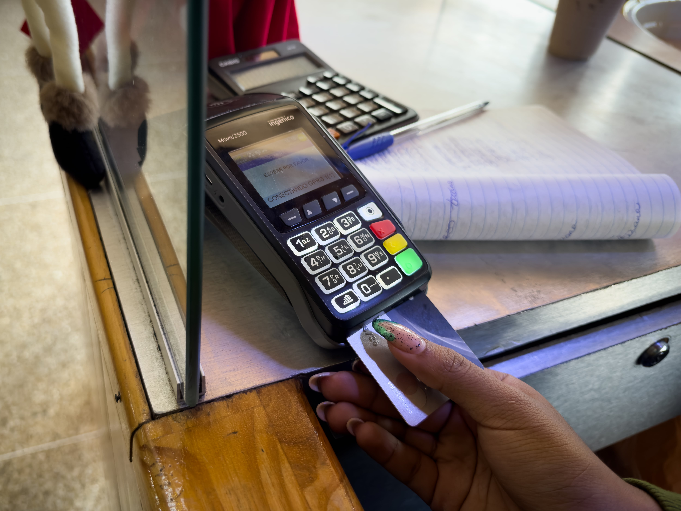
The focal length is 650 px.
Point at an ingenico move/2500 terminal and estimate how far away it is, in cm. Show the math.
Pixel: (308, 214)
Edge pixels: (222, 102), (381, 311)
Size in pixels = √((381 - 222)² + (311 - 102)²) = 263 px
True size ≈ 14.0 cm
Depth = focal length × true size / size in pixels = 650 × 14.0 / 263 = 34.6 cm
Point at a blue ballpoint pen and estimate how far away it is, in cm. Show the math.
Pixel: (412, 131)
Edge pixels: (348, 154), (488, 102)
Size in pixels = √((488 - 348)² + (154 - 102)²) = 149 px
True size ≈ 11.3 cm
Depth = focal length × true size / size in pixels = 650 × 11.3 / 149 = 49.3 cm
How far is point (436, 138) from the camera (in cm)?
50.3
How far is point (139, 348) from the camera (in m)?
0.32
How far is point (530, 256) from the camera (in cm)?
41.5
